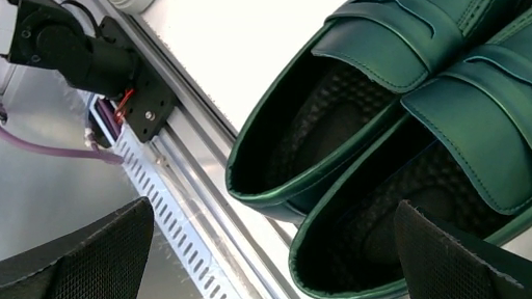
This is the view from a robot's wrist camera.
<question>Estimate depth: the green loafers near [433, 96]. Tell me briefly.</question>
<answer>That's 8.0 in.</answer>
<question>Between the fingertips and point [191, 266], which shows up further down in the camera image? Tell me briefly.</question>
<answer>In the camera image, point [191, 266] appears further down.</answer>
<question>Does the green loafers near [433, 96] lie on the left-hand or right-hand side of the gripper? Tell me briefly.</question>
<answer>Confirmed: right.</answer>
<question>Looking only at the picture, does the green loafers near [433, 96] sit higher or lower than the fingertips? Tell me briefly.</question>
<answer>In the picture, the green loafers near [433, 96] appears higher than the fingertips.</answer>
